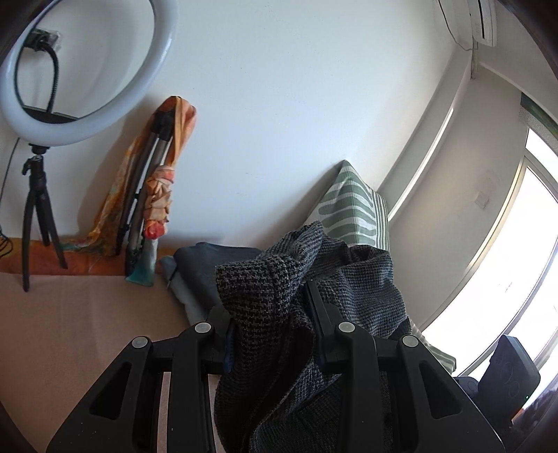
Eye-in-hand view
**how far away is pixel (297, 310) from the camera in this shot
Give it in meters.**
around 0.091 meters

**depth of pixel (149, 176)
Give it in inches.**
around 10.5 inches

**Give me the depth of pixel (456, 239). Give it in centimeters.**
around 102.9 centimeters

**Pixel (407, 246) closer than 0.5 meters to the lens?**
no

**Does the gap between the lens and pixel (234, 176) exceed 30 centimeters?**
yes

